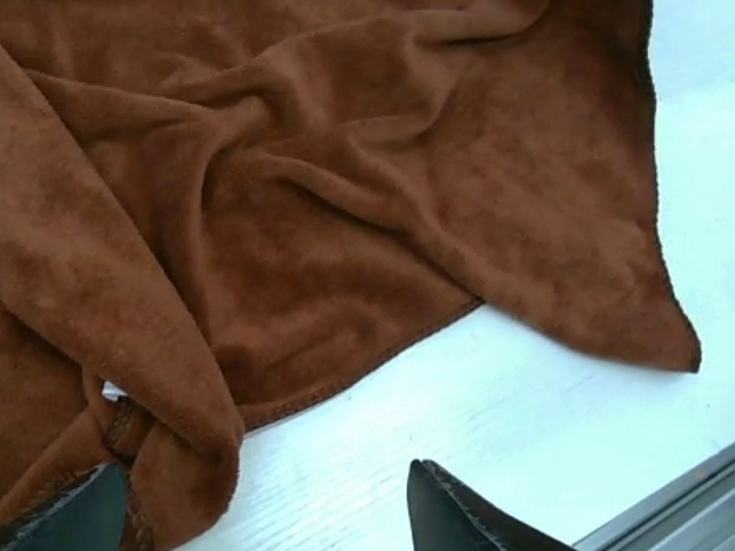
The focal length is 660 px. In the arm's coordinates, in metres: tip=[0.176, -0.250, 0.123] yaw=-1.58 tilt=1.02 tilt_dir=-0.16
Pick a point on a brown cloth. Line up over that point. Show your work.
Brown cloth: pixel (198, 183)
Spot straight below the gripper: (221, 471)
Offset right in the image: about -0.010 m
Offset up in the image: about 0.111 m
Image right, in the arm's axes = (cos(yaw), sin(yaw)) = (cos(-1.58), sin(-1.58)) = (-0.009, -1.000)
Image up, in the arm's axes = (-sin(yaw), cos(yaw)) = (1.000, -0.009)
Move = offset right * image right + offset up * image up = -0.010 * (-0.009, -1.000) + 0.111 * (1.000, -0.009) = (0.111, 0.009) m
New position = tip + move = (0.176, -0.250) + (0.111, 0.009) = (0.287, -0.241) m
Distance to move = sqrt(0.111^2 + 0.009^2) = 0.111 m
Lined up to begin with (within 0.02 m)? 0.111 >= 0.02, so no
